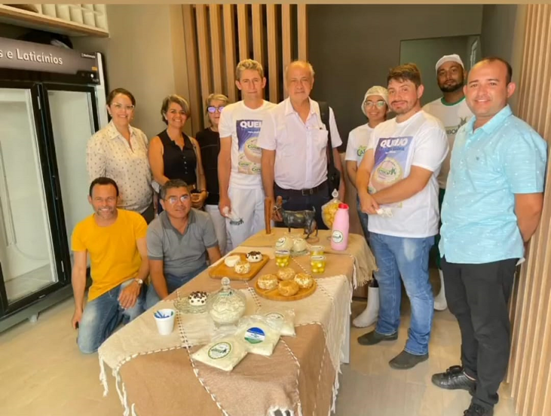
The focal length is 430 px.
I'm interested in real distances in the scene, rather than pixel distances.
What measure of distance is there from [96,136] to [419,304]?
87.5 inches

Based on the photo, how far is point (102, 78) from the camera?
340 cm

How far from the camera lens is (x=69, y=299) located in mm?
3307

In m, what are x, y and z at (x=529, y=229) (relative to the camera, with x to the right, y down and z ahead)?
(0.98, 0.08, 1.66)

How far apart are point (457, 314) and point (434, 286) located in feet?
4.62

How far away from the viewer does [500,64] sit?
162 cm

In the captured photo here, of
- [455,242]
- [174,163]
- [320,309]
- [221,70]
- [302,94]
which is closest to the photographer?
[320,309]

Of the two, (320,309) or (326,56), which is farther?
(326,56)

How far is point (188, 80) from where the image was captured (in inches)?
139

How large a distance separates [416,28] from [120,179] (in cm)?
350

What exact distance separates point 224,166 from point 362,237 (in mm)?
1058

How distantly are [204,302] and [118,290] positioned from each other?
50.7 inches

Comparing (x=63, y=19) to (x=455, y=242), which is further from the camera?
(x=63, y=19)

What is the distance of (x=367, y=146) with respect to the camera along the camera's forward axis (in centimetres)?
256

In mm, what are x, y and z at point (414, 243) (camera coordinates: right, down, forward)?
(669, 171, 2078)

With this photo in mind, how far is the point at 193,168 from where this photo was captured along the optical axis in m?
3.00

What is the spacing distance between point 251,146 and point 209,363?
5.60 feet

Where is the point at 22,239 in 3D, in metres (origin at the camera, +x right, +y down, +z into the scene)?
(-1.87, 0.23, 3.17)

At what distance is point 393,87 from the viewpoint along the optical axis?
202 centimetres

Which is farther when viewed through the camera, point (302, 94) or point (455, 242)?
point (302, 94)

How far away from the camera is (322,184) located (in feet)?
8.58

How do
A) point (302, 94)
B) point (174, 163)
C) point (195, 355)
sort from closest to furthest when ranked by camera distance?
1. point (195, 355)
2. point (302, 94)
3. point (174, 163)

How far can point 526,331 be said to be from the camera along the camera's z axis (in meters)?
1.79
